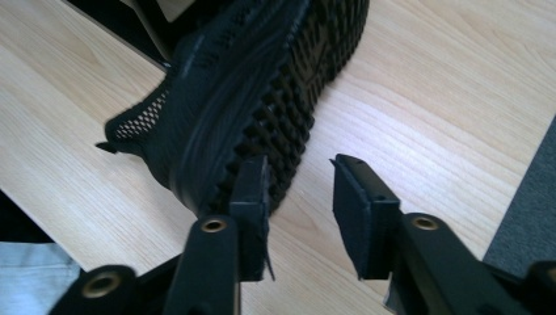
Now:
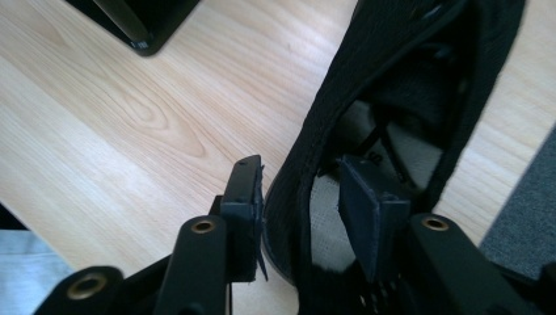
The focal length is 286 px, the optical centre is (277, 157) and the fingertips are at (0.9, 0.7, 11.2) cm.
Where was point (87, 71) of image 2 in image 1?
[118, 87]
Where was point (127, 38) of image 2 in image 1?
[161, 58]
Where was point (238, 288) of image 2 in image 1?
[246, 287]
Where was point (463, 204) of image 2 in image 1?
[470, 212]
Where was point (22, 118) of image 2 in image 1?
[51, 128]
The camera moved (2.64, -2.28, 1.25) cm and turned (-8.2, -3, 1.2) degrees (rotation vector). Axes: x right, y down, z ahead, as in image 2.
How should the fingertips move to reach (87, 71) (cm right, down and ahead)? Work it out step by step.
In image 1: (118, 87)
Lens distortion: small
With the camera's turn undone = (118, 87) rotated by (8.2, 3, -1.2) degrees = (129, 48)
Shift in x = 129 - 87 = 42 px
Pixels from centre = 129 - 277 = -148 px
Depth = (focal length · move right - pixels from centre · move ahead) / shift = (286 · 2.64 - (-148) · 1.25) / 42 = (755.04 - (-185)) / 42 = 940.04 / 42 = 22.4 cm
Right of the camera ≈ -15.1 cm
Down from the camera ≈ -6.8 cm
Offset = (right, down, depth) - fingertips = (-15.1, -6.8, 22.4) - (0.9, 0.7, 11.2) = (-16.0, -7.5, 11.2) cm
Between the fingers? no
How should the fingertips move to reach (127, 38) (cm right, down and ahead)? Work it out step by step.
In image 1: (161, 58)
Lens distortion: small
With the camera's turn undone = (161, 58) rotated by (8.2, 3, -1.2) degrees = (169, 15)
Shift in x = 169 - 127 = 42 px
Pixels from centre = 169 - 277 = -108 px
Depth = (focal length · move right - pixels from centre · move ahead) / shift = (286 · 2.64 - (-108) · 1.25) / 42 = (755.04 - (-135)) / 42 = 890.04 / 42 = 21.2 cm
Right of the camera = (x - centre x) · depth / focal length = (127 - 277) · 21.2 / 286 = -11.1 cm
Down from the camera = (y - centre y) · depth / focal length = (38 - 157) · 21.2 / 286 = -8.8 cm
Offset = (right, down, depth) - fingertips = (-11.1, -8.8, 21.2) - (0.9, 0.7, 11.2) = (-12.0, -9.5, 10.0) cm
Between the fingers? no
